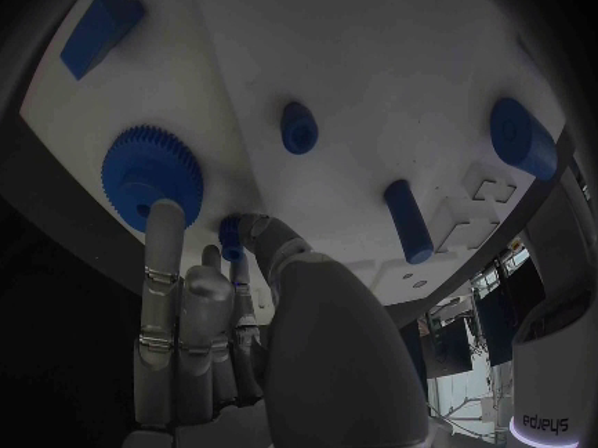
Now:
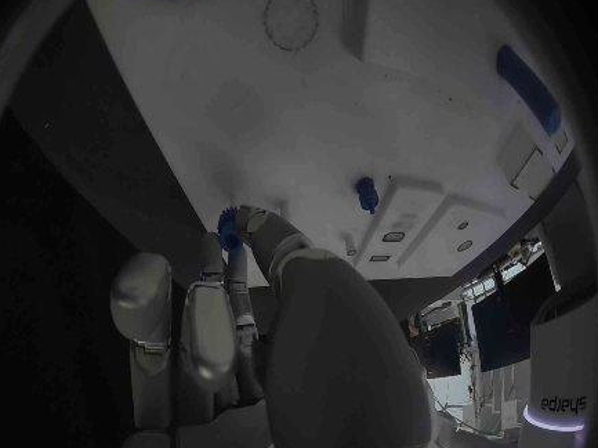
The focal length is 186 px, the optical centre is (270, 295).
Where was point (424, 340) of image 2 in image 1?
[435, 338]
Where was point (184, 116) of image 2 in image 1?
[189, 264]
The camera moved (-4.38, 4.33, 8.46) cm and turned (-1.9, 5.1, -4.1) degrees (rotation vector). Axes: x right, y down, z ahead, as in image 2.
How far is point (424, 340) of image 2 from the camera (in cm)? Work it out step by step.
Same point in image 1: (435, 338)
Lens distortion: too large to triangulate
Estimated depth ≈ 126.4 cm
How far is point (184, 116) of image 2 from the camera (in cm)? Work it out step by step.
Same point in image 1: (189, 264)
Lens distortion: too large to triangulate
Estimated depth ≈ 7.8 cm
